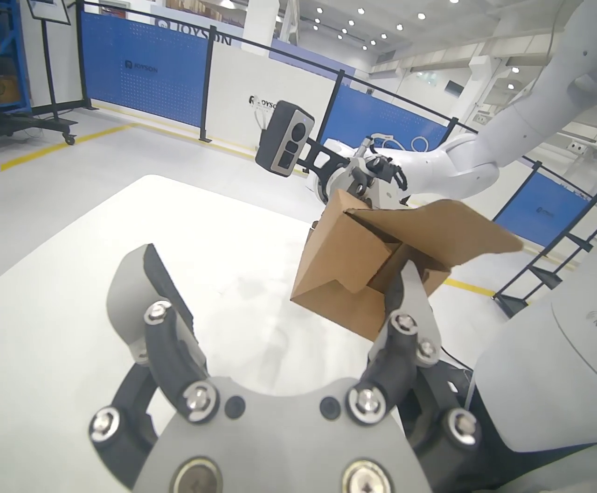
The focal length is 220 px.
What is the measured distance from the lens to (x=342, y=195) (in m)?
0.18

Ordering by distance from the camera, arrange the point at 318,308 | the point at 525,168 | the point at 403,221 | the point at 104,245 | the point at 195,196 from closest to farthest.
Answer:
the point at 403,221 < the point at 318,308 < the point at 104,245 < the point at 195,196 < the point at 525,168

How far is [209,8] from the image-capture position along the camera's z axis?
10.310 feet

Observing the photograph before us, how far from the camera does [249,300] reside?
0.39 m

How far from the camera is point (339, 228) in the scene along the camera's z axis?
0.14 metres

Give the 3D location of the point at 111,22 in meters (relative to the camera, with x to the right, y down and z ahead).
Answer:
(-1.878, -2.467, 2.116)

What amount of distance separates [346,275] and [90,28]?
3.86 m

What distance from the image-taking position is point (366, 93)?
252.1cm

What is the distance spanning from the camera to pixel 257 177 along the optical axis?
244.9 centimetres

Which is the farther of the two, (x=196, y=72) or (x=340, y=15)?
(x=340, y=15)

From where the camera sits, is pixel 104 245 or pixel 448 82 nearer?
pixel 104 245

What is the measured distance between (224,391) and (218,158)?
2.84 metres

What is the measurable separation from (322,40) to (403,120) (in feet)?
12.51

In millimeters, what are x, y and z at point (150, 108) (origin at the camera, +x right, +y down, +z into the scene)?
(-1678, -1775, 2680)

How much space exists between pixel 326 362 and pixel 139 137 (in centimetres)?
300.4

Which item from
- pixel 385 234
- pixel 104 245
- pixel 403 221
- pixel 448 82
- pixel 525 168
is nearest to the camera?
pixel 403 221

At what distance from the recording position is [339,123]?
2629 mm

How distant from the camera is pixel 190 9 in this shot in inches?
115.05

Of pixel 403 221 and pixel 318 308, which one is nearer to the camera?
pixel 403 221

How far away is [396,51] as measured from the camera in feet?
15.09

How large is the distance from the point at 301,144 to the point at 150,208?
16.36 inches

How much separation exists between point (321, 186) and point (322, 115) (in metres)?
2.76

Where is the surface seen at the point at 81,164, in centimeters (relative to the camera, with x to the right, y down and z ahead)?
(-158.9, -67.7, 164.6)
